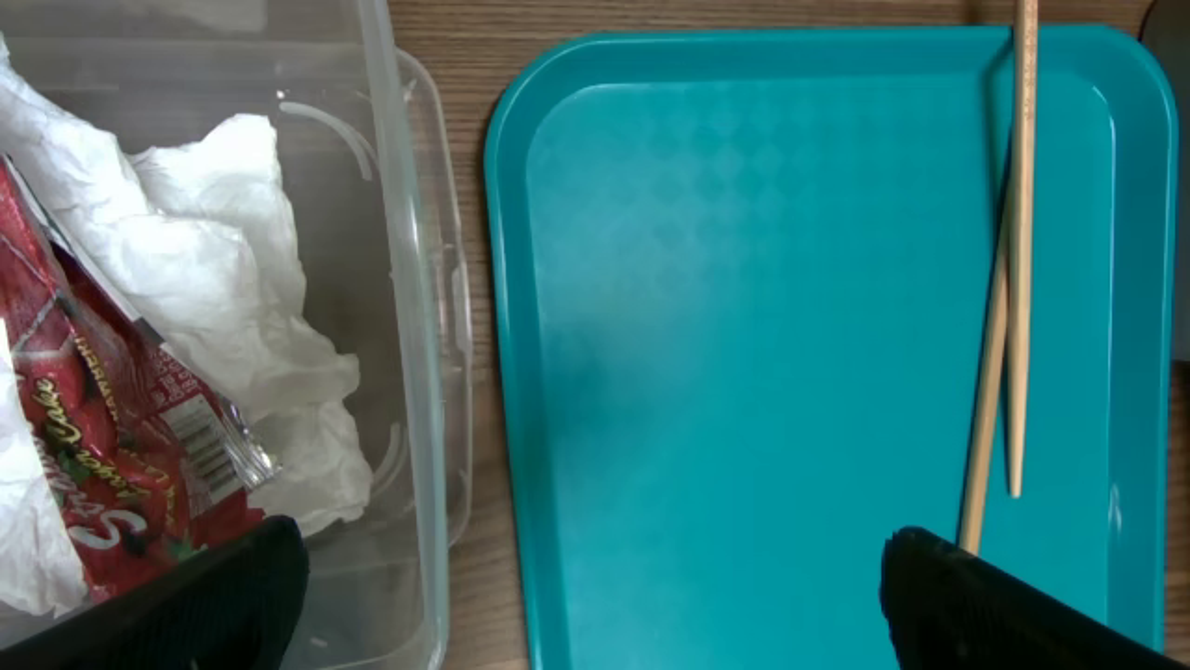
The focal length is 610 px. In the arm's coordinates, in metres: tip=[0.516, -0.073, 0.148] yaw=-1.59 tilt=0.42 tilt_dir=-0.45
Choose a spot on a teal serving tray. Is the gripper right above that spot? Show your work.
Teal serving tray: pixel (746, 335)
Going straight down, the gripper lands at: (526, 397)
Error right in the picture ≈ 0.094 m
Error up in the picture ≈ 0.024 m
Picture right, in the arm's axes = (cos(yaw), sin(yaw)) = (cos(-1.59), sin(-1.59)) = (-0.019, -1.000)
Picture up, in the arm's axes = (-sin(yaw), cos(yaw)) = (1.000, -0.019)
Move = error right · picture right + error up · picture up = 0.094 · (-0.019, -1.000) + 0.024 · (1.000, -0.019) = (0.022, -0.094) m
Goal = tip + move = (0.516, -0.073) + (0.022, -0.094) = (0.538, -0.167) m
Distance to move = √(0.022² + (-0.094)²) = 0.097 m
Lined up (within 0.02 m)? 0.097 ≥ 0.02, so no
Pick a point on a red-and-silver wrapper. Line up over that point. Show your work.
Red-and-silver wrapper: pixel (112, 447)
Going straight down, the gripper lands at: (526, 397)
Error right in the picture ≈ -0.113 m
Error up in the picture ≈ -0.001 m
Picture right, in the arm's axes = (cos(yaw), sin(yaw)) = (cos(-1.59), sin(-1.59)) = (-0.019, -1.000)
Picture up, in the arm's axes = (-sin(yaw), cos(yaw)) = (1.000, -0.019)
Move = error right · picture right + error up · picture up = -0.113 · (-0.019, -1.000) + (-0.001) · (1.000, -0.019) = (0.001, 0.113) m
Goal = tip + move = (0.516, -0.073) + (0.001, 0.113) = (0.517, 0.040) m
Distance to move = √(0.001² + 0.113²) = 0.113 m
Already lined up (within 0.02 m)? 0.113 ≥ 0.02, so no
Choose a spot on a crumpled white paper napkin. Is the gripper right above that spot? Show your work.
Crumpled white paper napkin: pixel (235, 242)
Going straight down, the gripper lands at: (526, 397)
Error right in the picture ≈ -0.092 m
Error up in the picture ≈ 0.055 m
Picture right, in the arm's axes = (cos(yaw), sin(yaw)) = (cos(-1.59), sin(-1.59)) = (-0.019, -1.000)
Picture up, in the arm's axes = (-sin(yaw), cos(yaw)) = (1.000, -0.019)
Move = error right · picture right + error up · picture up = -0.092 · (-0.019, -1.000) + 0.055 · (1.000, -0.019) = (0.057, 0.091) m
Goal = tip + move = (0.516, -0.073) + (0.057, 0.091) = (0.573, 0.018) m
Distance to move = √(0.057² + 0.091²) = 0.107 m
Lined up (within 0.02 m)? 0.107 ≥ 0.02, so no
